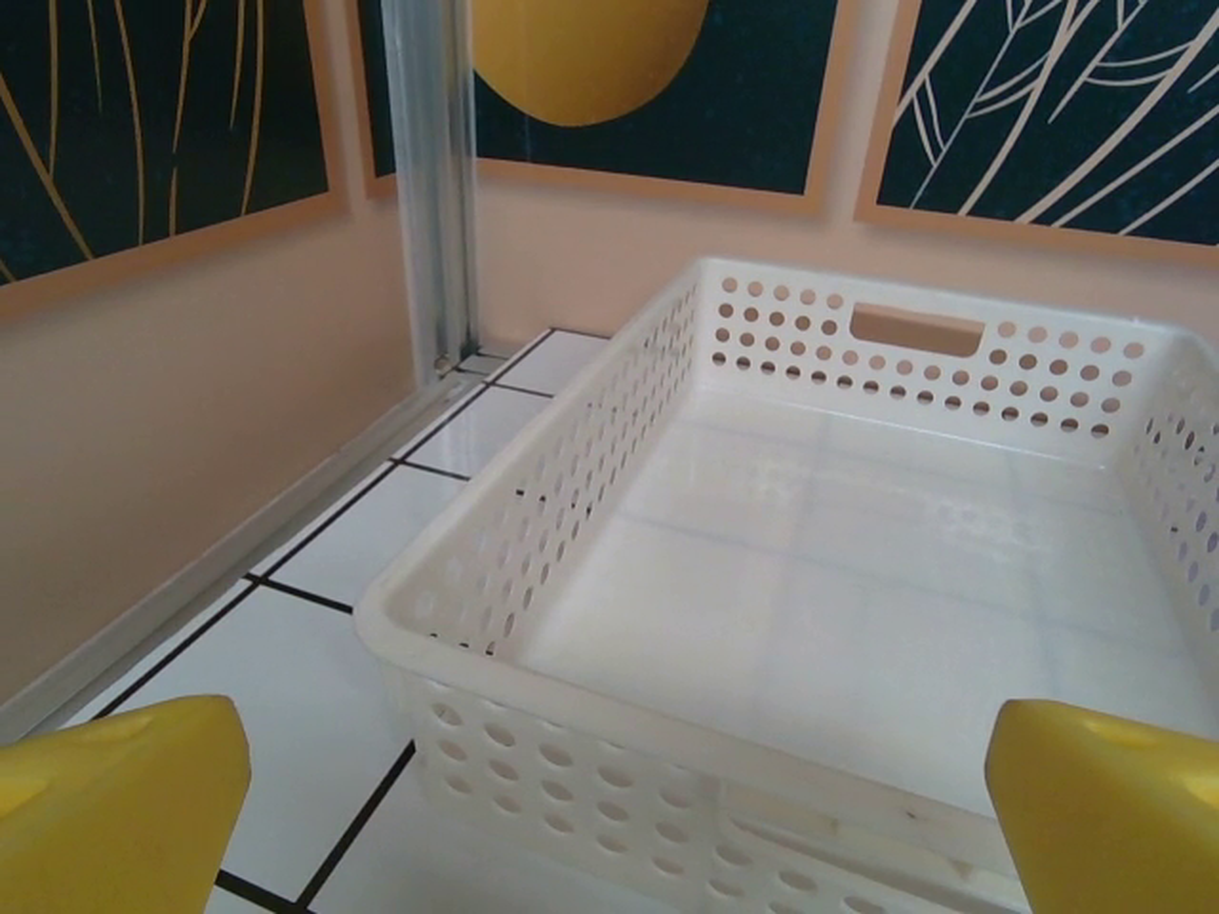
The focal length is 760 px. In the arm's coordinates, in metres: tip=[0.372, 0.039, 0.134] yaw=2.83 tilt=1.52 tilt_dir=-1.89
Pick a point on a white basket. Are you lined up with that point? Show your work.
White basket: pixel (705, 648)
Going straight down, the gripper lands: below the image
Offset right in the image ≈ 0.041 m
Offset up in the image ≈ 0.143 m
Image right, in the arm's axes = (cos(yaw), sin(yaw)) = (cos(2.83), sin(2.83)) = (-0.952, 0.307)
Image up, in the arm's axes = (-sin(yaw), cos(yaw)) = (-0.307, -0.952)
Move = offset right × image right + offset up × image up = 0.041 × (-0.952, 0.307) + 0.143 × (-0.307, -0.952) = (-0.083, -0.124) m
Target = tip + move = (0.372, 0.039) + (-0.083, -0.124) = (0.289, -0.085) m
Distance to move = √((-0.083)² + (-0.124)²) = 0.149 m
Lined up (within 0.02 m)? 0.149 ≥ 0.02, so no
